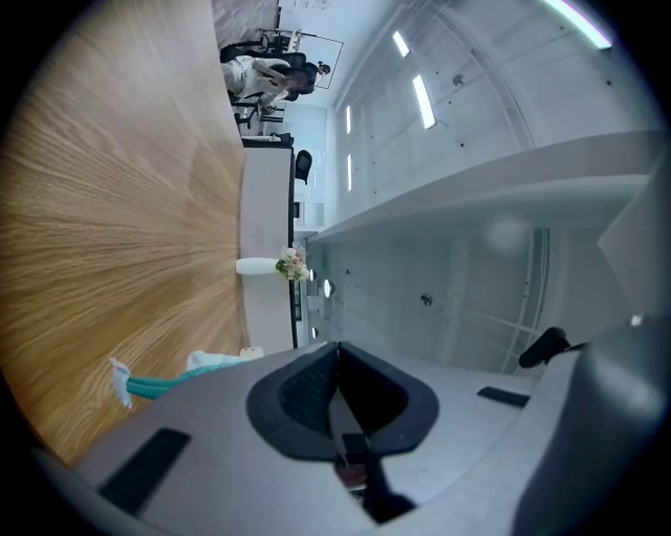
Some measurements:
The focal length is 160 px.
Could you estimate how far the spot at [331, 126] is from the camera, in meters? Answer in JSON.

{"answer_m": 4.772}

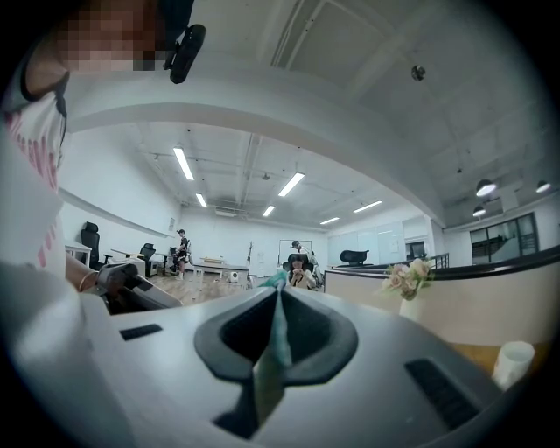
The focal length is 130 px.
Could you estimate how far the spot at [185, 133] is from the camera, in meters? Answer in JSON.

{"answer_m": 2.213}

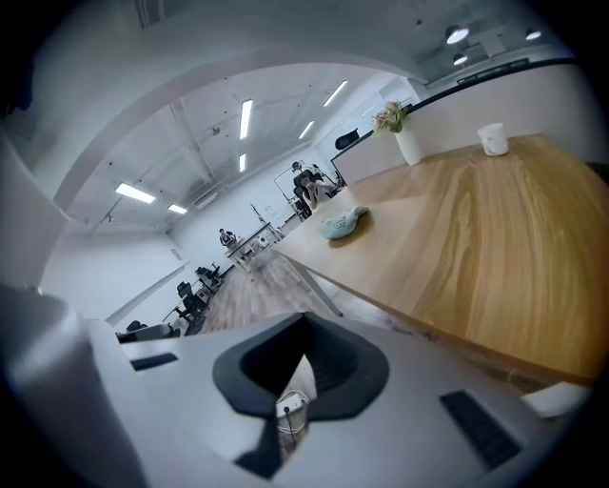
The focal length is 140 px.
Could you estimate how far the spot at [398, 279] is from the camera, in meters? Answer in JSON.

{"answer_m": 0.203}

